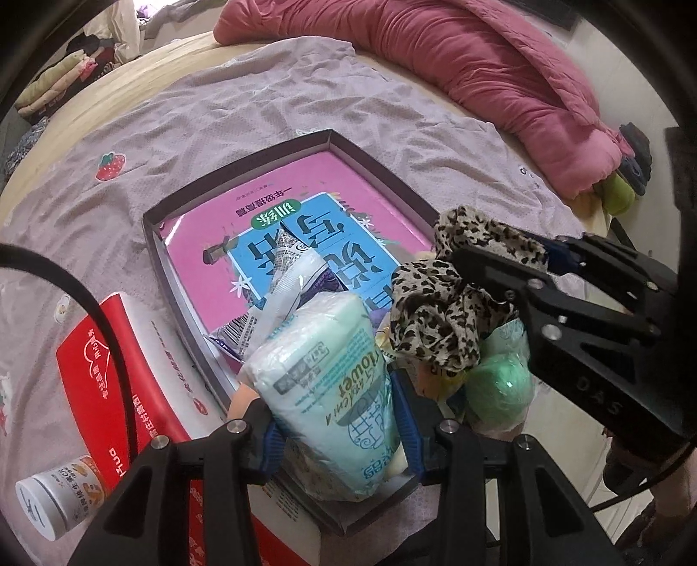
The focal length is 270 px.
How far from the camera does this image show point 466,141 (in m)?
0.31

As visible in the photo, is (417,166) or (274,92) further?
(274,92)

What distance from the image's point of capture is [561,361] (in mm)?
62

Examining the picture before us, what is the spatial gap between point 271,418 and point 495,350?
0.13 metres

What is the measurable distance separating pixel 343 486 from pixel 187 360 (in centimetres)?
12.7

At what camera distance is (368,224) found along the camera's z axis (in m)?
0.24

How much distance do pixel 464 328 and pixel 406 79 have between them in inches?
24.88

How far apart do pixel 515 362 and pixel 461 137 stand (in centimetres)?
33.3

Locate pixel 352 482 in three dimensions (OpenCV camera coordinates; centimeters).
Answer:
(0.3, 6.9, 8.7)

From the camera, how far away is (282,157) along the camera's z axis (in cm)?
25.4

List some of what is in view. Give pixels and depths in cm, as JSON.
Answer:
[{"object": "tissue pack", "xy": [335, 392], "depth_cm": 8.4}]

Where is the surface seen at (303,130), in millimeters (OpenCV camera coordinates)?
(-54, -223, 289)

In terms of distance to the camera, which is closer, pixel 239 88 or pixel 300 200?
pixel 300 200

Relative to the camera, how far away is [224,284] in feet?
0.66

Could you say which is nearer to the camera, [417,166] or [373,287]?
[373,287]

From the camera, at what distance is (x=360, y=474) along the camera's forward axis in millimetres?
88

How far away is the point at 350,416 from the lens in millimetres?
87

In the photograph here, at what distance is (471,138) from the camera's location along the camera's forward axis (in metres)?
0.31
